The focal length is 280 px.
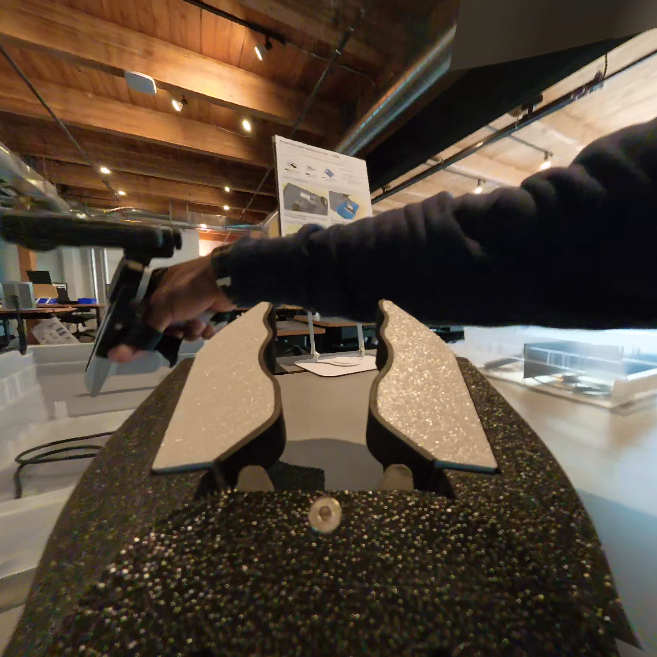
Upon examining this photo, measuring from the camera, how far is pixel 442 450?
2.50 inches

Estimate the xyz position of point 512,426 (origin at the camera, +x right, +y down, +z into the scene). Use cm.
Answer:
(4.6, 2.4, 6.9)

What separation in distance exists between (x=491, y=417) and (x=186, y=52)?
4233mm

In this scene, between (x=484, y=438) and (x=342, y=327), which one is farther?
(x=342, y=327)

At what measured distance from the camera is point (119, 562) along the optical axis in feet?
0.142

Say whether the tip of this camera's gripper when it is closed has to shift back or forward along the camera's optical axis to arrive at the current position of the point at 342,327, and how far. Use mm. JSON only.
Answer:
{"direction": "forward", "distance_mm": 1994}

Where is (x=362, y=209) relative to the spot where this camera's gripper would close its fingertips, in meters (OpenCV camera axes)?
(0.099, -0.337, 0.663)

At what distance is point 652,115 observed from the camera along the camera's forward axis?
3.747m

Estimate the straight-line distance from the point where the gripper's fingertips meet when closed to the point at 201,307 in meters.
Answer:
0.199

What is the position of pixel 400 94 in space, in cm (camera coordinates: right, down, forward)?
(62.5, -202.4, 238.1)

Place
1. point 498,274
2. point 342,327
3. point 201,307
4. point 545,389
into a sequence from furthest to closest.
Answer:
1. point 342,327
2. point 545,389
3. point 201,307
4. point 498,274

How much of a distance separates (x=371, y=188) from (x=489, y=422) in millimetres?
4172

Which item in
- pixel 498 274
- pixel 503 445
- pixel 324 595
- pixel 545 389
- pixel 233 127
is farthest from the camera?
pixel 233 127

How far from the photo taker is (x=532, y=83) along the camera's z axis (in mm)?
1958

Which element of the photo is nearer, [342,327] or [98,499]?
[98,499]

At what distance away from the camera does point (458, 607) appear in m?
0.039

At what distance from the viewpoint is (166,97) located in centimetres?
348.7

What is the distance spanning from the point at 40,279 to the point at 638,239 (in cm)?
624.4

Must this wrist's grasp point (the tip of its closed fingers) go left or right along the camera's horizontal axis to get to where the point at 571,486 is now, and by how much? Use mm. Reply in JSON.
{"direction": "right", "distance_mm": 51}

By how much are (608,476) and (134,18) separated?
13.942ft

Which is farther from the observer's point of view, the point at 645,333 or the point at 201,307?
the point at 645,333

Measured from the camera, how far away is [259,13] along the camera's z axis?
2.453m

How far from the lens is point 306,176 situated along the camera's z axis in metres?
0.746

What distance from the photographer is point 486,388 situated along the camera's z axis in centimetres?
8.0

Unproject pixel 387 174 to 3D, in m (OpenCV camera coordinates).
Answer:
(0.736, -1.906, 3.416)

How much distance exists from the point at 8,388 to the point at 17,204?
7.016 m

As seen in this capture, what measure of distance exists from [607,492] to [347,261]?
31.0 cm
